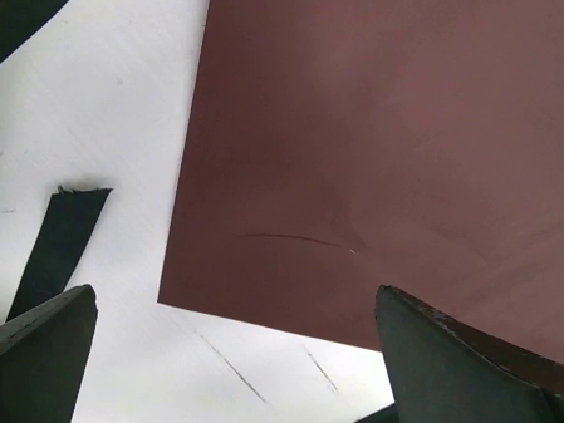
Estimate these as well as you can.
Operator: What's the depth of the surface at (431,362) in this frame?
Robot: ~0.110 meters
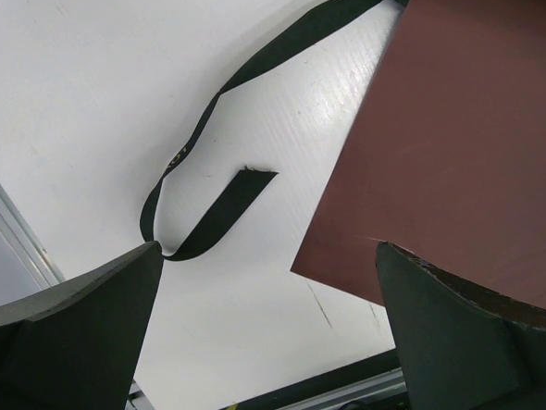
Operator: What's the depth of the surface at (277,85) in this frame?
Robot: ~0.281 meters
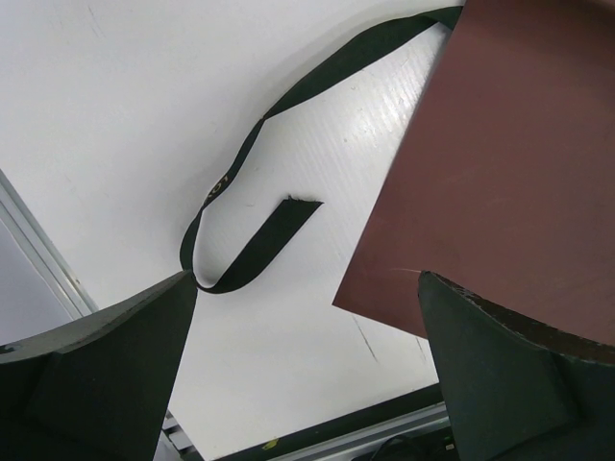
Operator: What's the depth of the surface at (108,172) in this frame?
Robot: ~0.306 meters
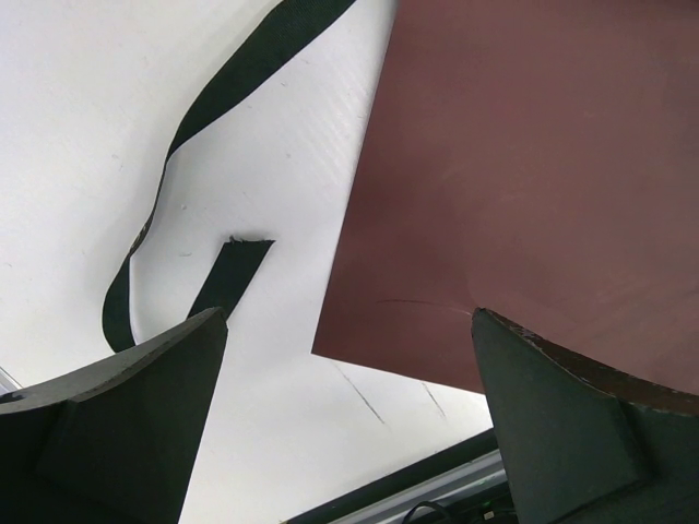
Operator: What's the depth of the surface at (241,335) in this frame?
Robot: ~0.286 meters
